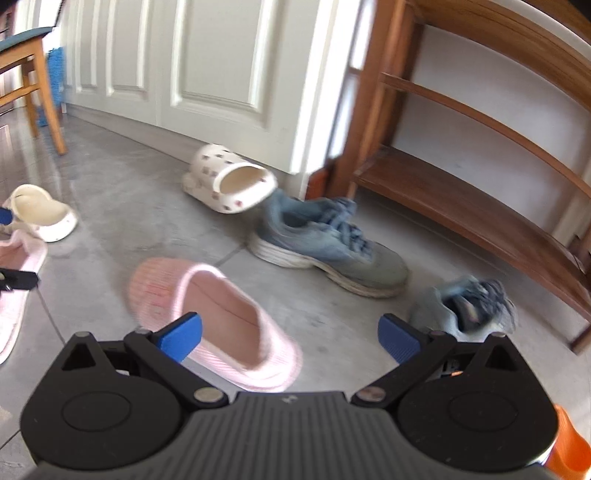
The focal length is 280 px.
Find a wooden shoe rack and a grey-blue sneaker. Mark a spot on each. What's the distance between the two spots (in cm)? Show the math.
Wooden shoe rack: at (480, 207), depth ≈ 48.1 cm
Grey-blue sneaker: at (329, 251), depth ≈ 35.1 cm
Gap across the image ≈ 36.0 cm
Depth gap = 48.1 - 35.1 = 13.0 cm
Distance = sqrt(gap across the image^2 + depth gap^2) = sqrt(36.0^2 + 13.0^2) = 38.3 cm
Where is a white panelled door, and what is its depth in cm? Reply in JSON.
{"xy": [222, 74], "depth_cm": 40.6}
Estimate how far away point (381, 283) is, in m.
0.361
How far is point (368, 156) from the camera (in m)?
0.537
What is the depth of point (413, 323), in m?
0.292
